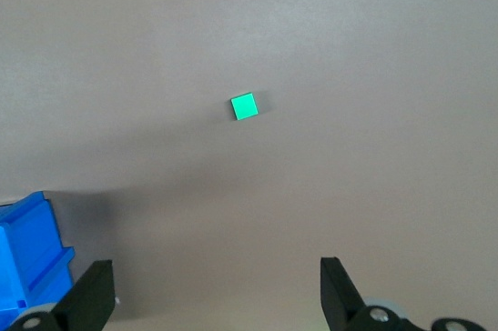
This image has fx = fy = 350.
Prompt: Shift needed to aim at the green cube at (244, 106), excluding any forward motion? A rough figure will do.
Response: right: 2 cm, then up: 6 cm

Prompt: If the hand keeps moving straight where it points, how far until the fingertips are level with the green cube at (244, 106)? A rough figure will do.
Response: about 41 cm

